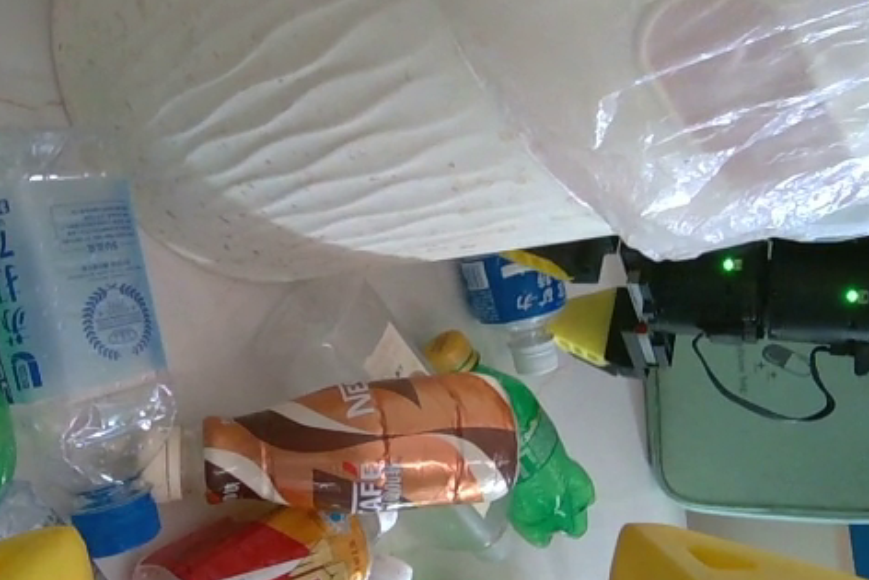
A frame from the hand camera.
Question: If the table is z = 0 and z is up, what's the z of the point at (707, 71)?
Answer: Around 25.4 centimeters.

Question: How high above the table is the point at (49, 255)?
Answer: Around 5.5 centimeters.

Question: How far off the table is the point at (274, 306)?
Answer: Around 0.0 centimeters.

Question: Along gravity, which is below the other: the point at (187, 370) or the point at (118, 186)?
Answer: The point at (187, 370).

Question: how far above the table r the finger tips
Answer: Around 23.1 centimeters.

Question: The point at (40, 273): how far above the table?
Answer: Around 5.3 centimeters.

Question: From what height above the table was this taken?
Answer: Around 30.1 centimeters.

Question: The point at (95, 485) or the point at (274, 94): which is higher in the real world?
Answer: The point at (274, 94).

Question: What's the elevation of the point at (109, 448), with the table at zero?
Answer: Around 4.6 centimeters.

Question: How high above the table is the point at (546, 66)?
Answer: Around 22.2 centimeters.

